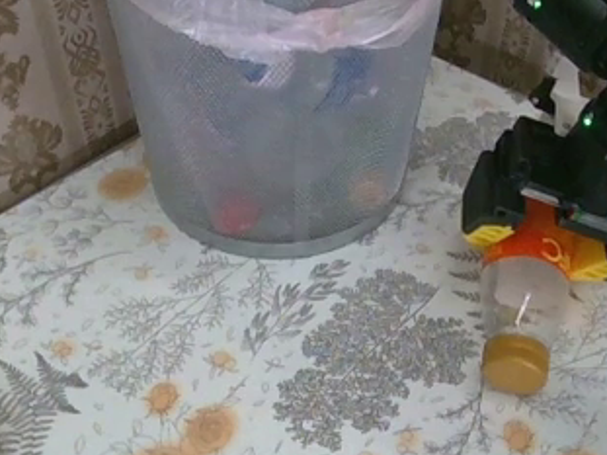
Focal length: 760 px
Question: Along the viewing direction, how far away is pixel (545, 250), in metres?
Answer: 0.481 metres

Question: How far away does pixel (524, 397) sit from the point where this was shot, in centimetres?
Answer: 48.9 centimetres

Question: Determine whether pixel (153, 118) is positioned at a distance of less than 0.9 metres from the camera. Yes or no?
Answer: yes

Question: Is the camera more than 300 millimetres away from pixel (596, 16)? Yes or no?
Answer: yes

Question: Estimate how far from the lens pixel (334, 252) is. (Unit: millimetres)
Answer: 579 millimetres

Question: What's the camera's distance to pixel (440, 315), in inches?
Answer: 21.1 inches

